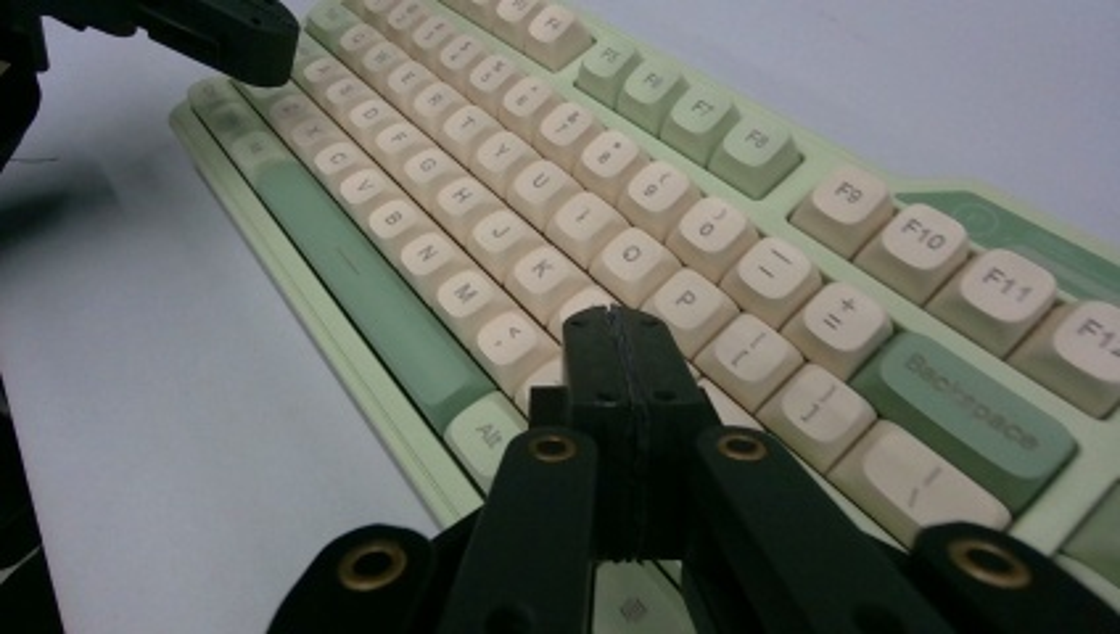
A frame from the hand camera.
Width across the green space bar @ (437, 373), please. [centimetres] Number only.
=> 1.7
